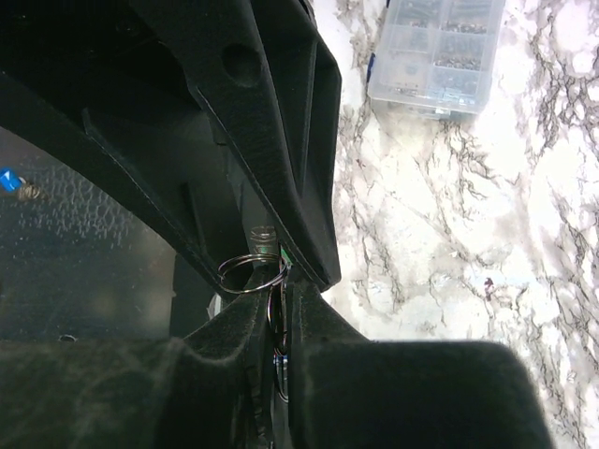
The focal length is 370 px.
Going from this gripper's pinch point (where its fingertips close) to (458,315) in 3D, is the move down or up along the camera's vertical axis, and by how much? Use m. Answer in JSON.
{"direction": "down", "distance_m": 0.076}

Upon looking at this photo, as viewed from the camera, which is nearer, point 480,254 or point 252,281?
point 252,281

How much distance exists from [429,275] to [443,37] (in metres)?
0.29

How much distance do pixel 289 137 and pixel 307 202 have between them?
0.068 feet

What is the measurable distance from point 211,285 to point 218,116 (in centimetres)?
6.6

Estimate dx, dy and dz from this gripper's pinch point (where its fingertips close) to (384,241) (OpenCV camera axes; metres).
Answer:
(0.100, -0.003, 0.276)

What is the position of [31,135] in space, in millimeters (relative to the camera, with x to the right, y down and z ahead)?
(-69, -24, 93)

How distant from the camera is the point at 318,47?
0.12m

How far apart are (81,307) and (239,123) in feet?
1.56

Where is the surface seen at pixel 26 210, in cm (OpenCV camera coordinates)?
(-39.2, -2.3, 51.5)

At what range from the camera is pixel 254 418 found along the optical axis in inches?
3.36

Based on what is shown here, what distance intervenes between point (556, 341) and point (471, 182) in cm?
18.9

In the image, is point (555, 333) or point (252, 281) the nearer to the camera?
point (252, 281)

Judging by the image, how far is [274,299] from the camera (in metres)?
0.12

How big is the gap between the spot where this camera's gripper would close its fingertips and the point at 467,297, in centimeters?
31.3

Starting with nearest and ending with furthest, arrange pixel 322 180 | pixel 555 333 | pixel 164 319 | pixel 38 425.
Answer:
1. pixel 38 425
2. pixel 322 180
3. pixel 555 333
4. pixel 164 319

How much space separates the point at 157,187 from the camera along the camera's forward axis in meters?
0.11

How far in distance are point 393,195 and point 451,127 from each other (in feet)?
0.37

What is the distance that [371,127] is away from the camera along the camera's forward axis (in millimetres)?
466

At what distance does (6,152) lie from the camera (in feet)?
1.80

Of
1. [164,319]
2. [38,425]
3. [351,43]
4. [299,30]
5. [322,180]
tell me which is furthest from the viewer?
[351,43]

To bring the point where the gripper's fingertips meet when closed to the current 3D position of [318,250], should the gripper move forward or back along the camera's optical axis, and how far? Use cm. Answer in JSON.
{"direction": "back", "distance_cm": 3.3}

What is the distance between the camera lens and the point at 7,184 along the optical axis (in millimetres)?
527

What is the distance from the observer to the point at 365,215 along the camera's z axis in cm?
43.7

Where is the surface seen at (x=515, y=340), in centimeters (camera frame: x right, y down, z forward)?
(22.1, 11.8, 37.6)

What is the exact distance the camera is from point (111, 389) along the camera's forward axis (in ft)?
0.10
